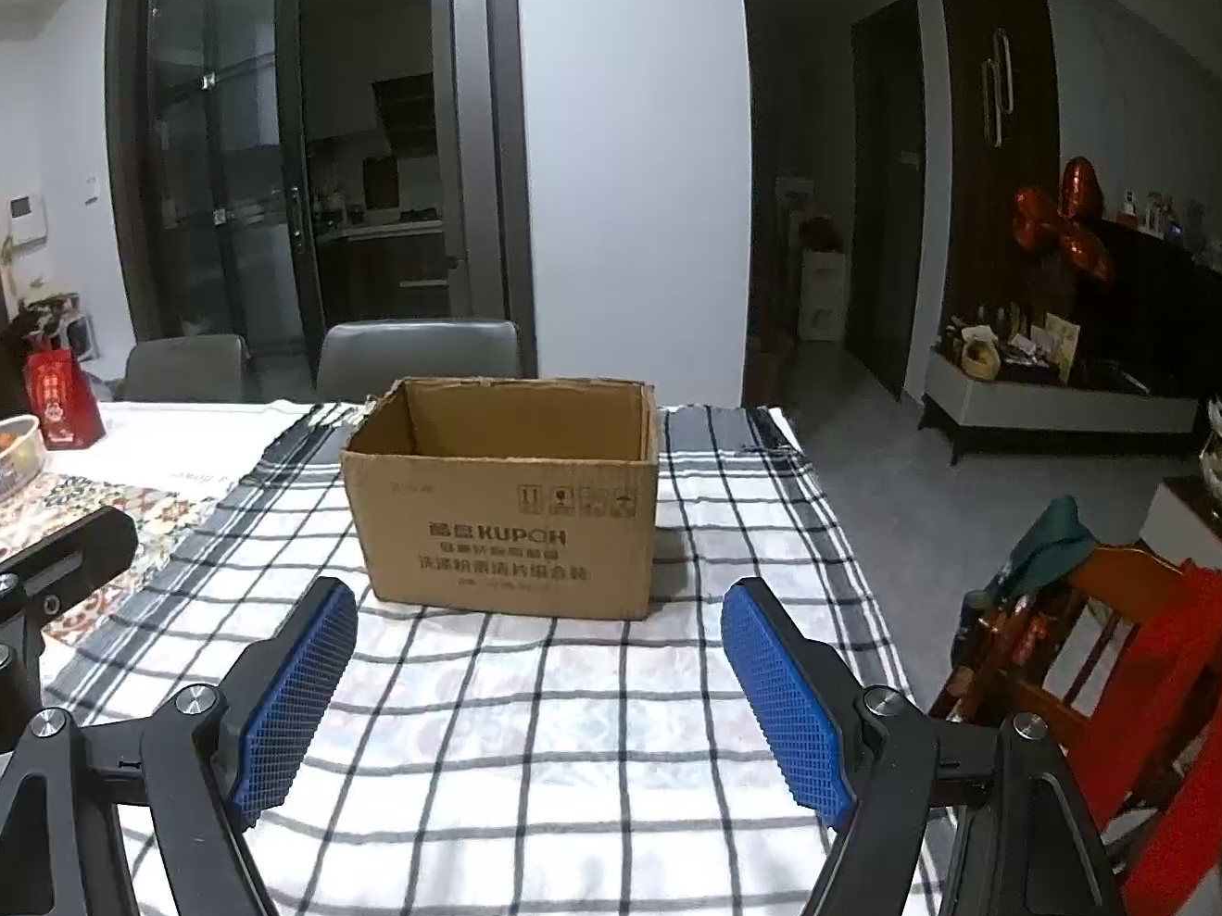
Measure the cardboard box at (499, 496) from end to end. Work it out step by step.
Actual span ≈ 22.9 cm
Endpoints: (347, 493), (654, 500)
Span in the image = √((654 − 347)² + (500 − 493)²) = 307 px
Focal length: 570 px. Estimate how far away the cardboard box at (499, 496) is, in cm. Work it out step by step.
Depth = focal length × actual span / span in the image = 570 × 22.9 / 307 = 42.5 cm
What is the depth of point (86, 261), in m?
1.695
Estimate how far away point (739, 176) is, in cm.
133.8
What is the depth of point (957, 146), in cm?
171.2
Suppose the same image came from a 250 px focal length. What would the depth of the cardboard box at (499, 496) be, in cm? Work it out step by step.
Depth = focal length × actual span / span in the image = 250 × 22.9 / 307 = 18.6 cm
